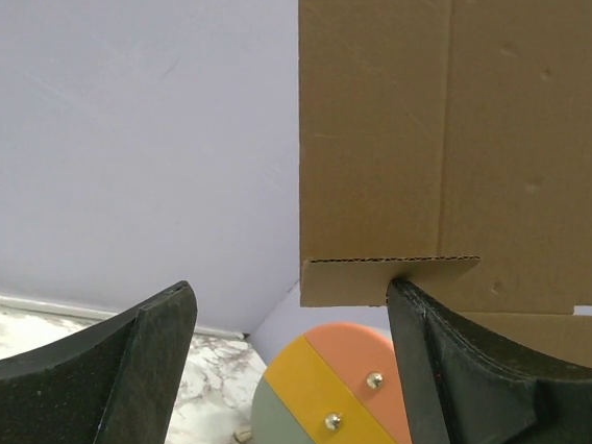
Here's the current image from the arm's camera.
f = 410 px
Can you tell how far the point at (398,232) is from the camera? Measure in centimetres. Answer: About 15.3 cm.
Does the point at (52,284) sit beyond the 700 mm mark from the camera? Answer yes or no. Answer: No.
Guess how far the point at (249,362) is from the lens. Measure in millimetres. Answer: About 793 mm.
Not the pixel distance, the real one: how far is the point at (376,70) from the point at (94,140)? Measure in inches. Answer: About 15.6 in.
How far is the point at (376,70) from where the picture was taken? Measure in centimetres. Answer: About 14.4 cm.
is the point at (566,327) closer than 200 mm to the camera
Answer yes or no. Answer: Yes.
